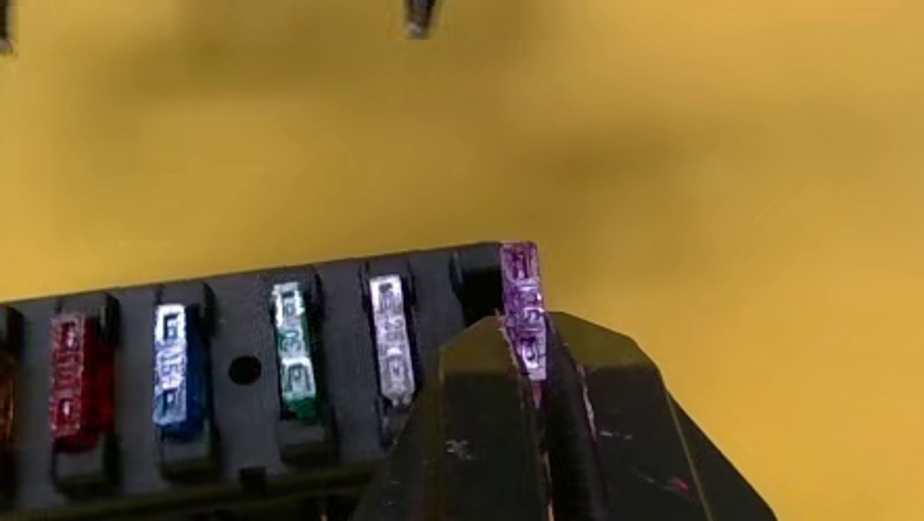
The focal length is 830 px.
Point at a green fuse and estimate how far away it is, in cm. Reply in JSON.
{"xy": [297, 379], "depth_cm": 11.7}
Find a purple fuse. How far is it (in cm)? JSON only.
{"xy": [521, 273], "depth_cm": 11.3}
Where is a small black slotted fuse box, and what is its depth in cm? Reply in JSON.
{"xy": [149, 432], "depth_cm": 11.9}
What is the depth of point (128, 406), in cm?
12.1
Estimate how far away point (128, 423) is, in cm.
12.0
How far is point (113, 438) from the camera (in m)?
0.12
